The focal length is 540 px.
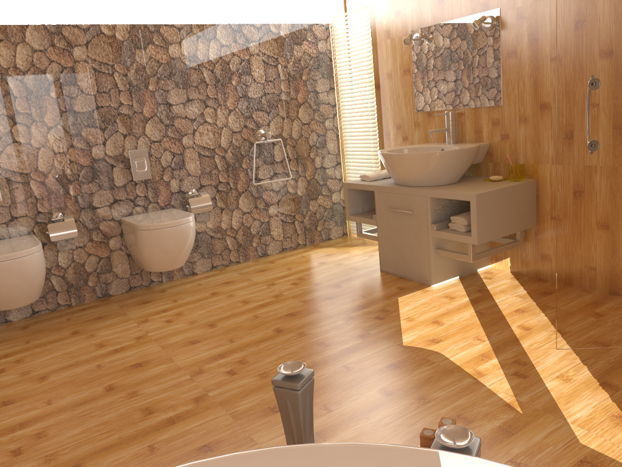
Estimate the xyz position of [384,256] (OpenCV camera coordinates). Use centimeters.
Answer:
(47, 15, 346)

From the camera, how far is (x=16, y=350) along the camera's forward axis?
111 inches

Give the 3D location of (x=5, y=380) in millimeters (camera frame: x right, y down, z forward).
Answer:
(-1409, 677, 2487)

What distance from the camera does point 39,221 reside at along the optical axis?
3267mm

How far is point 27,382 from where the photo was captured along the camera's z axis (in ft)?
8.02

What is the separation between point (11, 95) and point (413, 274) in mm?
2568

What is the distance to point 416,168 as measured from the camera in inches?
121

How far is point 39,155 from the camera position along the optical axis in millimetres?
3221

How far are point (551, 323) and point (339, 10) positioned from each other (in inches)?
115

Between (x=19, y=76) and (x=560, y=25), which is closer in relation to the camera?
(x=560, y=25)

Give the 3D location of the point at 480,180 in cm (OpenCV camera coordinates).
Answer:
(99, -31, 314)

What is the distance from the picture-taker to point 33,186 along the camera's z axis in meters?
3.22

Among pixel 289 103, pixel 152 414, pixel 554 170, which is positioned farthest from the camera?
pixel 289 103

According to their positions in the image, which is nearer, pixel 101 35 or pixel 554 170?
pixel 554 170

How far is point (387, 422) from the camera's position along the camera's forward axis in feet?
6.07

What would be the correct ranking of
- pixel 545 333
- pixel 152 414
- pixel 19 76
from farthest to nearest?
1. pixel 19 76
2. pixel 545 333
3. pixel 152 414

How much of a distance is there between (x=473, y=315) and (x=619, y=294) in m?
0.72

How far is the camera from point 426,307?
2839 mm

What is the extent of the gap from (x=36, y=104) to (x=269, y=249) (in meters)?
1.86

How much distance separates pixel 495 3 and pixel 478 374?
2049 mm

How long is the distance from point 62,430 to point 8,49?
2212mm

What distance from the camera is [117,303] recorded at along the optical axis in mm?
3436

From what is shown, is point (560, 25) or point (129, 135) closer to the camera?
point (560, 25)
